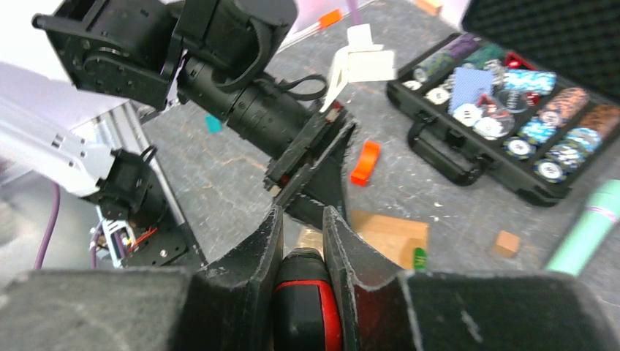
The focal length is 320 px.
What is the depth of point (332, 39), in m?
0.74
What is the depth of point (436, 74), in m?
0.57
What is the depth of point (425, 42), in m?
0.70
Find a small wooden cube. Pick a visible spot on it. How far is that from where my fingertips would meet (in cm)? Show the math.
Where the fingertips would meet: at (305, 212), depth ≈ 15.0 cm
Small wooden cube: at (507, 241), depth ≈ 43.7 cm
Ahead = object depth − fingertip depth = 43.7 − 15.0 = 28.7 cm
Right of the fingertips ≈ 27.8 cm
Down from the fingertips ≈ 7.4 cm
Total distance = √(ahead² + right² + down²) = √(28.7² + 27.8² + 7.4²) = 40.6 cm
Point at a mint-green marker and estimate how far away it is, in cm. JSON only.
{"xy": [597, 222], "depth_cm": 42.7}
